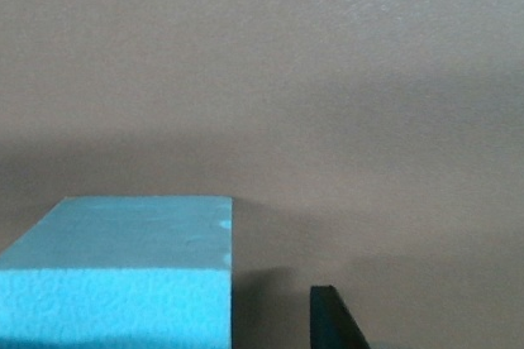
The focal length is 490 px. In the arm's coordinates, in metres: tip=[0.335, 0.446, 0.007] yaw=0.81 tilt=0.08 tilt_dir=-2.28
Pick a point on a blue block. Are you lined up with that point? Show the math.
Blue block: at (110, 297)
Where the gripper would land: (168, 293)
Offset right in the picture ≈ -0.006 m
Offset up in the picture ≈ 0.025 m
Picture right, in the arm's axes = (cos(yaw), sin(yaw)) = (cos(0.81), sin(0.81)) = (0.689, 0.724)
Picture up, in the arm's axes = (-sin(yaw), cos(yaw)) = (-0.724, 0.689)
Move = offset right × picture right + offset up × picture up = -0.006 × (0.689, 0.724) + 0.025 × (-0.724, 0.689) = (-0.022, 0.013) m
New position = tip + move = (0.335, 0.446) + (-0.022, 0.013) = (0.313, 0.459) m
Length of the move = √((-0.022)² + 0.013²) = 0.026 m
Lined up (within 0.02 m)? 0.026 ≥ 0.02, so no
